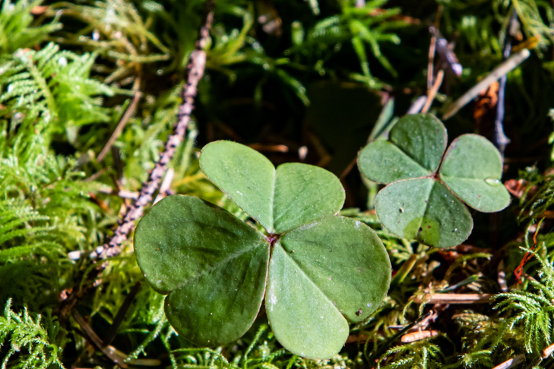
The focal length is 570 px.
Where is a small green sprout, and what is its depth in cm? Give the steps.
Pixel: (267, 260)
Edges: (137, 228), (387, 282)
Span in the image = √((387 − 137)² + (282 − 228)²) = 256 px
Real span ≈ 5.6 cm
Distance from the camera = focal length × real span / span in the image = 570 × 5.6 / 256 = 12.5 cm
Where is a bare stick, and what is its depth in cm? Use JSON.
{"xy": [157, 168], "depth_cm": 15.6}
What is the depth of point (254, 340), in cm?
13.9
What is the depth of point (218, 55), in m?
0.18
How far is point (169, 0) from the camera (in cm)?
18.6
